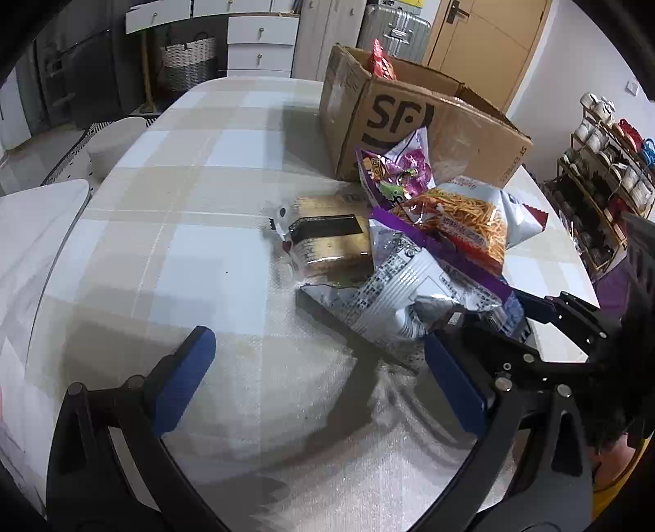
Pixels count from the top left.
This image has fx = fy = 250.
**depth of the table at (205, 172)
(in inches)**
About 8.4 inches.

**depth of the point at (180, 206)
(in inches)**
About 7.3 inches.

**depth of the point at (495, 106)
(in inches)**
About 60.3 inches.

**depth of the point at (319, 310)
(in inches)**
About 6.1 inches.

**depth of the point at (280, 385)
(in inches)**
About 4.9 inches.

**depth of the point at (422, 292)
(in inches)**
About 4.3 inches.

